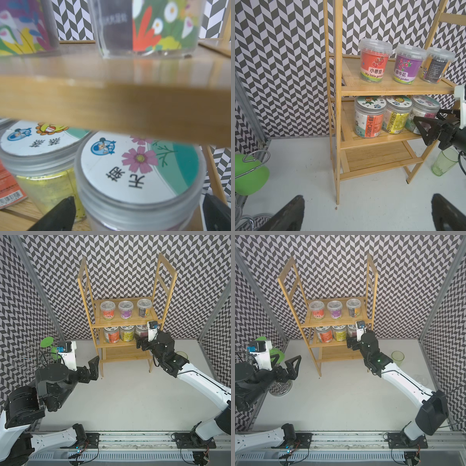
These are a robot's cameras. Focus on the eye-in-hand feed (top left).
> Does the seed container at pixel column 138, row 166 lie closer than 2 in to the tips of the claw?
yep
